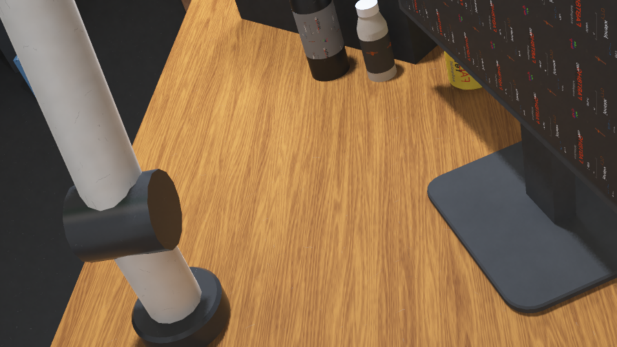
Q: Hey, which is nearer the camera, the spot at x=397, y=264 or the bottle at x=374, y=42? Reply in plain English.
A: The spot at x=397, y=264 is closer.
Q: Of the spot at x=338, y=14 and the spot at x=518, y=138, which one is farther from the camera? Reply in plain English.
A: The spot at x=338, y=14.
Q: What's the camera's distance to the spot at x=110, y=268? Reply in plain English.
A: Looks like 87.7cm.
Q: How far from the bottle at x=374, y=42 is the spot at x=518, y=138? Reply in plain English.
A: About 24.7cm, straight-line.
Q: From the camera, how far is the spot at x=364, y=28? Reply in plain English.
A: Maybe 97.8cm.
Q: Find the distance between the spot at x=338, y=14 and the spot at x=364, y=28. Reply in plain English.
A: That's roughly 12.6cm.
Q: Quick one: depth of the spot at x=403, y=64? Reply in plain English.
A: It's roughly 104.8cm from the lens.
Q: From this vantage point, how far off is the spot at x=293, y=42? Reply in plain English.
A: The camera is 118.2cm from the spot at x=293, y=42.
